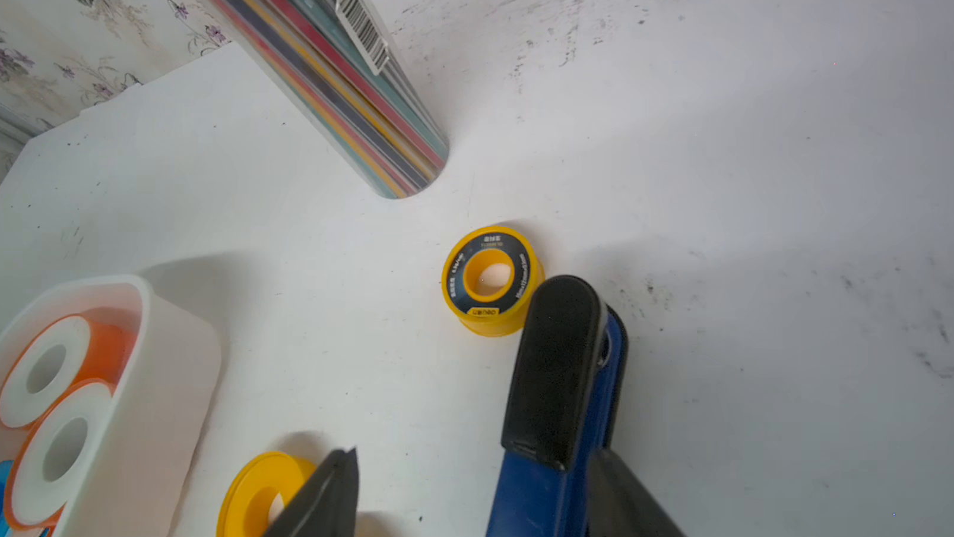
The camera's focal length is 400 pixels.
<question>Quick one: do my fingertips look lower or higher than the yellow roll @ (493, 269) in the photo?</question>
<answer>lower</answer>
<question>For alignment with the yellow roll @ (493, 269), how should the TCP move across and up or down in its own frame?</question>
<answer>1.5 centimetres right, 2.6 centimetres down</answer>
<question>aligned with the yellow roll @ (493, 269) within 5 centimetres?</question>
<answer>yes</answer>
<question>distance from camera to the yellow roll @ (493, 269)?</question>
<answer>22.7 centimetres</answer>
